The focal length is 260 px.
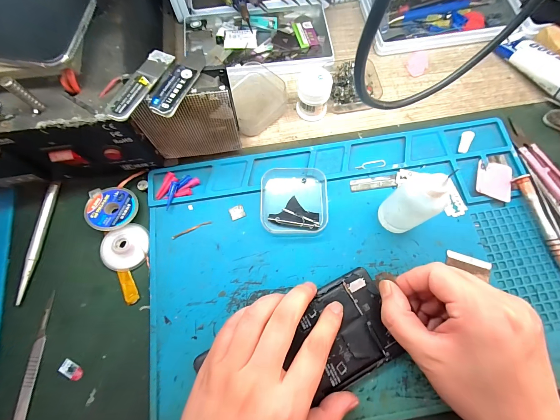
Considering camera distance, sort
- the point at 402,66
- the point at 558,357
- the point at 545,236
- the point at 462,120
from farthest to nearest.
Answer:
the point at 402,66 → the point at 462,120 → the point at 545,236 → the point at 558,357

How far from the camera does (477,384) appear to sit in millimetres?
150

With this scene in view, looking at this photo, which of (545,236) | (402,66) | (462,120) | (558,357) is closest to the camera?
(558,357)

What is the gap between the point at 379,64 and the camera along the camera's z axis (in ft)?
1.019

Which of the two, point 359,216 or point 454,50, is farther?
point 454,50

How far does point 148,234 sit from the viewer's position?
0.247 metres

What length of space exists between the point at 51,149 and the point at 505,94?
0.464 m

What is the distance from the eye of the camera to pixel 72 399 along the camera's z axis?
208 millimetres

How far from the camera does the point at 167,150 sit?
9.80 inches

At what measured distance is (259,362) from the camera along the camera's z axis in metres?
0.166

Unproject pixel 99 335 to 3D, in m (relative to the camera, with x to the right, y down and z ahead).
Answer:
(-0.159, 0.111, 0.225)

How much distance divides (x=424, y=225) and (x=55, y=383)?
35.3cm

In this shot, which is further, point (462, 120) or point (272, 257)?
point (462, 120)

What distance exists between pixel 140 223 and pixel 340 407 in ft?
0.756

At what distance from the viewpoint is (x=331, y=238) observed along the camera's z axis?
0.244m

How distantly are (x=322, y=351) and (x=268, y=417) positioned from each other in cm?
5.2

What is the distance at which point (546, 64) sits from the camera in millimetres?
279

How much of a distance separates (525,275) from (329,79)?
0.848 feet

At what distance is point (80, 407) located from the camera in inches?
8.14

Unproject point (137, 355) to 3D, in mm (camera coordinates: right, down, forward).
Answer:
(-121, 124, 217)

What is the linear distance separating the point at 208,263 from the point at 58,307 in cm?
13.7

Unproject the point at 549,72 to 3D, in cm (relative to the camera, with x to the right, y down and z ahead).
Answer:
(29.1, -14.8, 27.7)

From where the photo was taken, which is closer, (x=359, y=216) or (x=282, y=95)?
(x=359, y=216)
